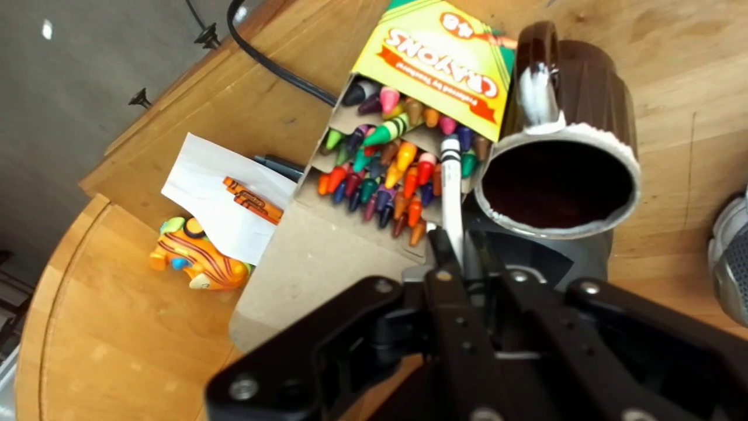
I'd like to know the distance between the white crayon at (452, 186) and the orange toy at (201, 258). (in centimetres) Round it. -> 43 cm
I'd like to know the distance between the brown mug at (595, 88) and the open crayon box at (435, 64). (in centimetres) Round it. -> 7 cm
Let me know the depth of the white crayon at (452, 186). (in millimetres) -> 188 mm
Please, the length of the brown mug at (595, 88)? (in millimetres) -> 102 mm
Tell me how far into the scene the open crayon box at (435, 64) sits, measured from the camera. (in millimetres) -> 206 mm
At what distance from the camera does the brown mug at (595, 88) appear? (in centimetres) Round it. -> 20 cm
